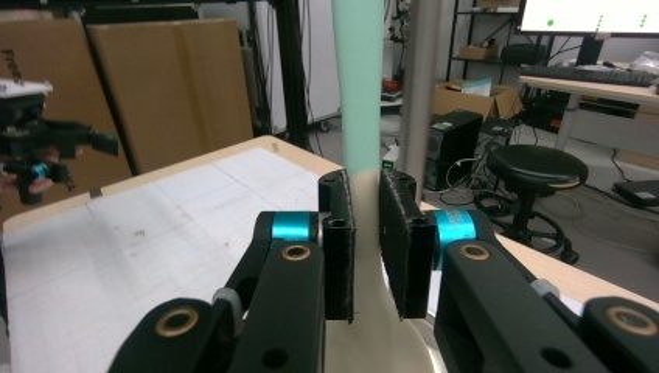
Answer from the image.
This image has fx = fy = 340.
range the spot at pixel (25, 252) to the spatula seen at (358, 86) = 0.7 metres
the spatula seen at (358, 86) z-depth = 0.1 metres
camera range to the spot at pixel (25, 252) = 0.5 metres
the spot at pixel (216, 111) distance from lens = 2.1 metres
